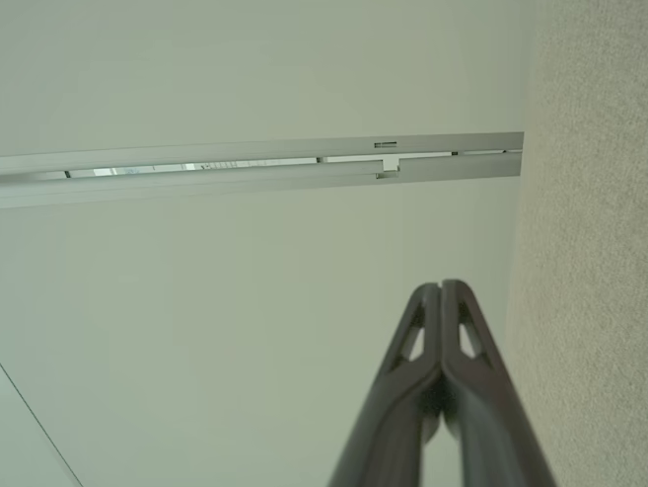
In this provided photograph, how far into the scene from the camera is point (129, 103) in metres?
0.81

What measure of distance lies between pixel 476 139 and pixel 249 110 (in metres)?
0.35

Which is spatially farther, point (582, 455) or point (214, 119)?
point (214, 119)

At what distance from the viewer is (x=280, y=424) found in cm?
106.3

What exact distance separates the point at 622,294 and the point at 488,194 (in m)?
0.58

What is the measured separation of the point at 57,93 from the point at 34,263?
0.993ft

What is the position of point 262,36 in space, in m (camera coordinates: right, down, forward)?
(-0.084, -0.294, 0.729)

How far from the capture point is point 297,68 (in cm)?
74.5

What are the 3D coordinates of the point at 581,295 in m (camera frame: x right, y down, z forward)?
(0.158, 0.032, 0.279)

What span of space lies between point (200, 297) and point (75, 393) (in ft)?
1.18

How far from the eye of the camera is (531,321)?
0.39m

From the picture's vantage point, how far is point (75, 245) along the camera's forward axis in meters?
0.92

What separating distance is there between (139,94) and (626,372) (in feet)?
2.53

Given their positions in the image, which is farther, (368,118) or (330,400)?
(330,400)

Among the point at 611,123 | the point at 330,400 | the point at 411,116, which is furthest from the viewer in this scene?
the point at 330,400

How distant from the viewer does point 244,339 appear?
971 mm

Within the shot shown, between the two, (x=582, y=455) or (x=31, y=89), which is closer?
(x=582, y=455)

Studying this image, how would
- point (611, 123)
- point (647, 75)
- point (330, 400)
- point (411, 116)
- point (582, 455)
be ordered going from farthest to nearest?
point (330, 400)
point (411, 116)
point (582, 455)
point (611, 123)
point (647, 75)

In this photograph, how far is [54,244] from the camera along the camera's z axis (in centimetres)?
92.1

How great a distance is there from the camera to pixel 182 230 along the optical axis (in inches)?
34.73

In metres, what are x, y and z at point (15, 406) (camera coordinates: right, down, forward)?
(-0.616, 0.331, 1.099)

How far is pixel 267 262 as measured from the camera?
0.89 m

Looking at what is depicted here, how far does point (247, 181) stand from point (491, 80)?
0.41 m
